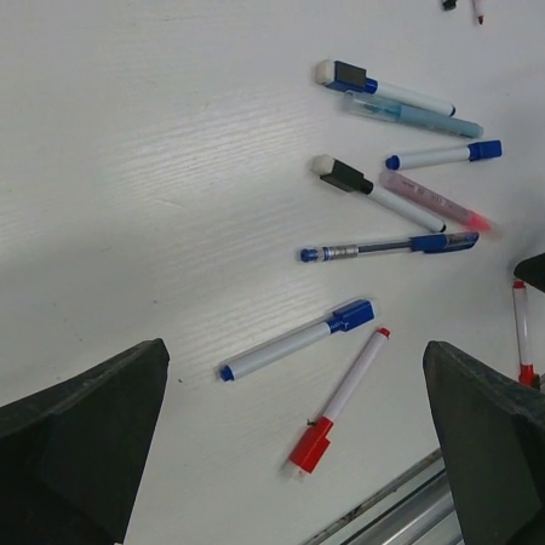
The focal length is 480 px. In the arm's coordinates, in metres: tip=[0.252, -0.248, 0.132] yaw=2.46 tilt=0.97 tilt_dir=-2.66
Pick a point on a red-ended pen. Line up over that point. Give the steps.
Red-ended pen: pixel (305, 457)
Where the gripper would land: (190, 321)
Offset right in the picture ≈ 0.067 m
Offset up in the picture ≈ -0.084 m
Picture right, in the arm's axes = (cos(yaw), sin(yaw)) = (cos(2.46), sin(2.46)) = (-0.777, 0.630)
Picture up, in the arm's axes = (-sin(yaw), cos(yaw)) = (-0.630, -0.777)
Move = offset right × picture right + offset up × picture up = 0.067 × (-0.777, 0.630) + (-0.084) × (-0.630, -0.777) = (0.001, 0.107) m
Goal = tip + move = (0.252, -0.248) + (0.001, 0.107) = (0.253, -0.141) m
Length of the move = √(0.001² + 0.107²) = 0.107 m
Lined up before the move (within 0.02 m)? 0.107 ≥ 0.02, so no
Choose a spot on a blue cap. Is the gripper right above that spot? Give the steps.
Blue cap: pixel (486, 150)
Where the gripper would land: (190, 321)
Offset right in the picture ≈ 0.216 m
Offset up in the picture ≈ 0.117 m
Picture right, in the arm's axes = (cos(yaw), sin(yaw)) = (cos(2.46), sin(2.46)) = (-0.777, 0.630)
Picture up, in the arm's axes = (-sin(yaw), cos(yaw)) = (-0.630, -0.777)
Move = offset right × picture right + offset up × picture up = 0.216 × (-0.777, 0.630) + 0.117 × (-0.630, -0.777) = (-0.242, 0.045) m
Goal = tip + move = (0.252, -0.248) + (-0.242, 0.045) = (0.010, -0.203) m
Length of the move = √((-0.242)² + 0.045²) = 0.246 m
Lined up (within 0.02 m)? 0.246 ≥ 0.02, so no
